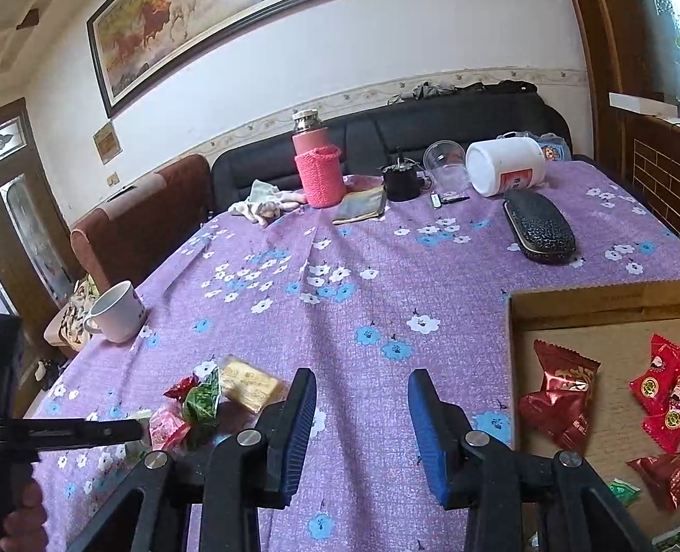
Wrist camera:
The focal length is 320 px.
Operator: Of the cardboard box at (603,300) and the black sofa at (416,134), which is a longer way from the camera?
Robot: black sofa
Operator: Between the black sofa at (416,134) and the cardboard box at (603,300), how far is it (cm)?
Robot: 132.7
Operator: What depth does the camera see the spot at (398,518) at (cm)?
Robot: 13.8
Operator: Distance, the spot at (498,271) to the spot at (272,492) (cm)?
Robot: 29.4
